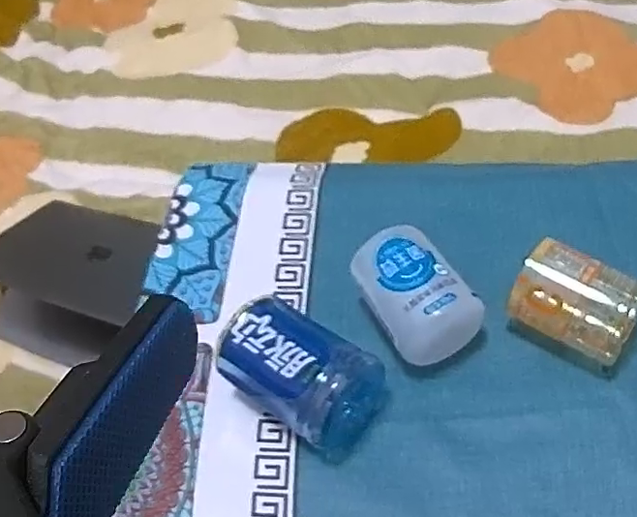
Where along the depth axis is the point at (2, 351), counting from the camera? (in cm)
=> 65.9cm.
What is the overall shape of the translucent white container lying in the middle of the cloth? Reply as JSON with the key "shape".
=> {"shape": "rounded cylinder"}
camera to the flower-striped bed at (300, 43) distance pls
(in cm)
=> 93.4cm.
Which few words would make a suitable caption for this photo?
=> Three small containers on a teal cloth
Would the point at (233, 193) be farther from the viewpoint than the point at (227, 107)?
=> Nope.
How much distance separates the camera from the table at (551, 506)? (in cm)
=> 31.3cm.
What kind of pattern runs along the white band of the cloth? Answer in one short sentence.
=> A dark, square spiral Greek key pattern runs along it.
